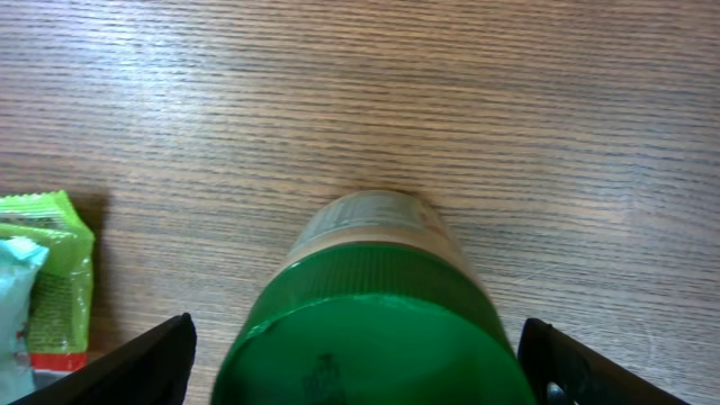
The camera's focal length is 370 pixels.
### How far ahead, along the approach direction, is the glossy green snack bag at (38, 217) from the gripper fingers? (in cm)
Estimated 5.7 cm.

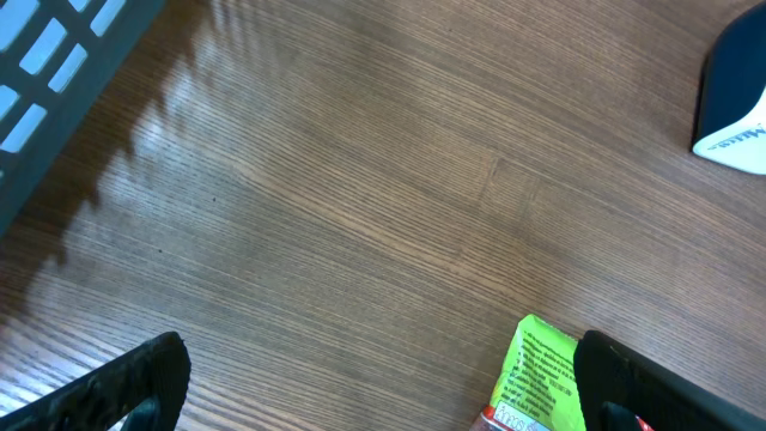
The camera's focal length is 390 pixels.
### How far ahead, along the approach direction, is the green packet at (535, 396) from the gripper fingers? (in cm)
Estimated 10.5 cm.

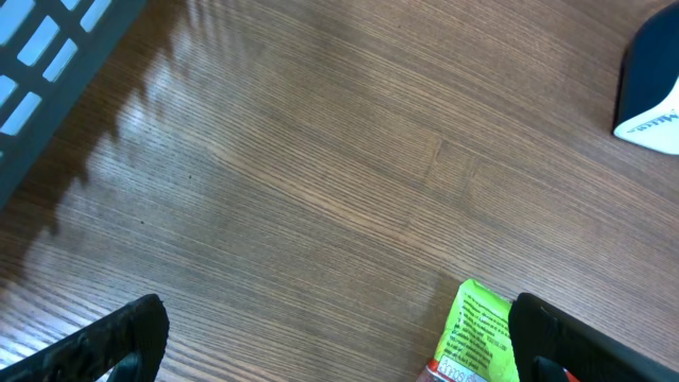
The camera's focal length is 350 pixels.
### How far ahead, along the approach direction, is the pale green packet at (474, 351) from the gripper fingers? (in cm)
Estimated 10.4 cm.

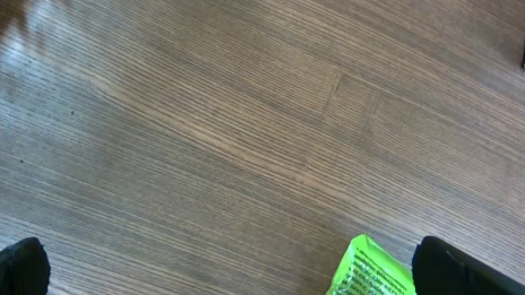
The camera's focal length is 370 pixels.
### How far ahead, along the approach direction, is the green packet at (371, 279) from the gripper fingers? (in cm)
Estimated 11.3 cm.

